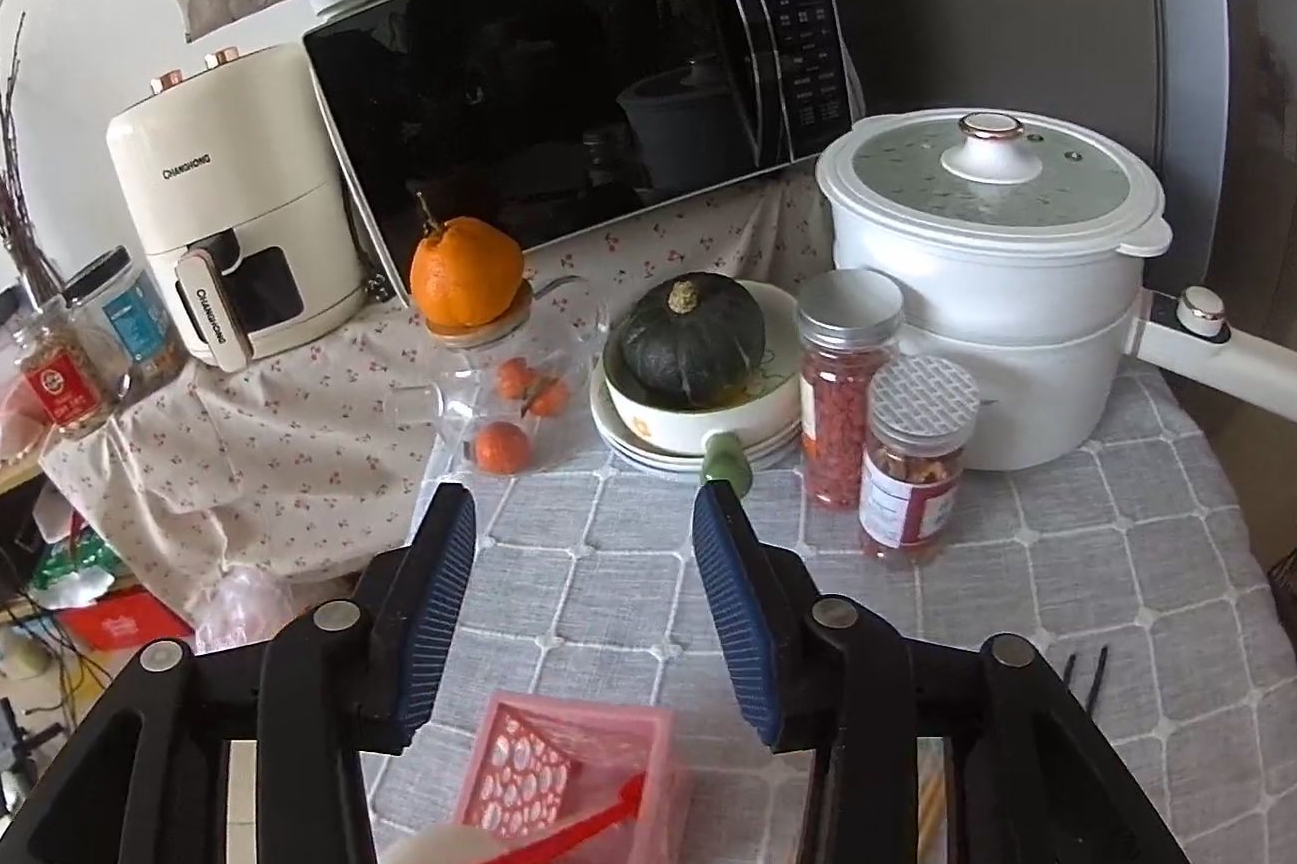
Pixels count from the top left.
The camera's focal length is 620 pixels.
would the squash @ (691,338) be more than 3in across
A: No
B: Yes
B
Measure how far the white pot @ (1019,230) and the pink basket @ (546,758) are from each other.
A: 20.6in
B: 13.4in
B
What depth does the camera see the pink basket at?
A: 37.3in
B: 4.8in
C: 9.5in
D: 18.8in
C
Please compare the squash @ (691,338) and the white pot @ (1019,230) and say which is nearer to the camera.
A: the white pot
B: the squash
A
